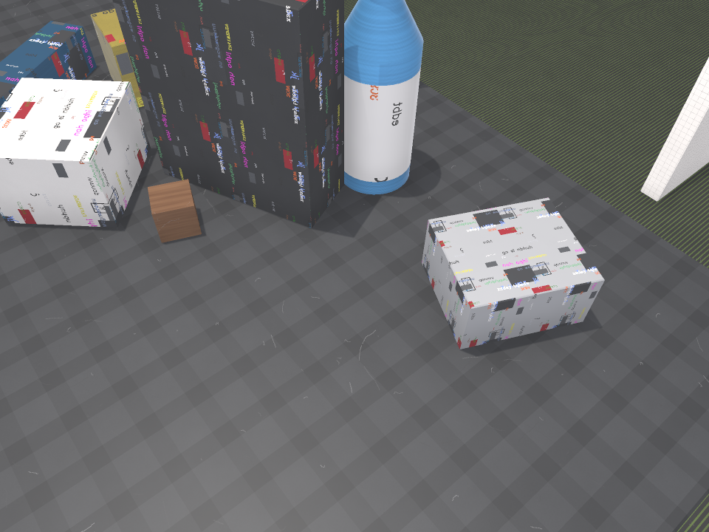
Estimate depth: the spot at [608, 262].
0.491 m

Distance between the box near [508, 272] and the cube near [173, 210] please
0.262 m

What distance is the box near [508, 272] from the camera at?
0.416 m

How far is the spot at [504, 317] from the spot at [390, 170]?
0.174 m

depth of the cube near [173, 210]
0.477 m

